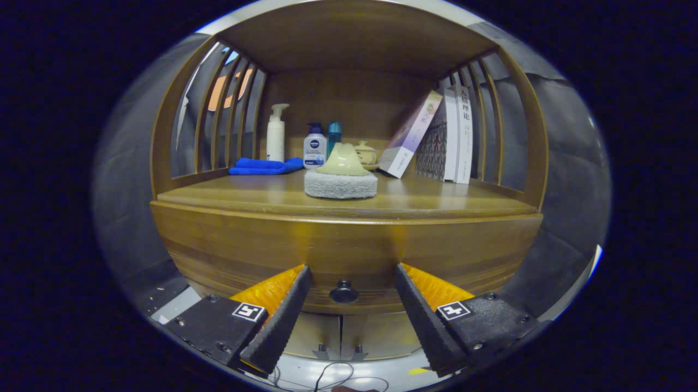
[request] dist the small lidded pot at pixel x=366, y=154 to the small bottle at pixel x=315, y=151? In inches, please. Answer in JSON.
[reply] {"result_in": 5.3}
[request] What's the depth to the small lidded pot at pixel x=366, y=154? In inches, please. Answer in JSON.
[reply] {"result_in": 15.3}
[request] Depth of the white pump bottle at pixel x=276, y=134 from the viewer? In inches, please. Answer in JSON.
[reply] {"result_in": 14.6}
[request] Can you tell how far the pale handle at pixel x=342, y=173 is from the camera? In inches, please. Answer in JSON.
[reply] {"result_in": 6.2}
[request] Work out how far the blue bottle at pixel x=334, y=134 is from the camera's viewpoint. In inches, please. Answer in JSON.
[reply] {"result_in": 16.2}
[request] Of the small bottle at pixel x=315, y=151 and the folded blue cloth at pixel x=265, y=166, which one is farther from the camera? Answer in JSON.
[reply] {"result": "small bottle"}
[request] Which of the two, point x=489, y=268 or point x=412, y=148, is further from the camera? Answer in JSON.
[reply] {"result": "point x=412, y=148"}
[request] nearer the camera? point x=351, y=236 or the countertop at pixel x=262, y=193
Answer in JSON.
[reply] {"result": "point x=351, y=236"}
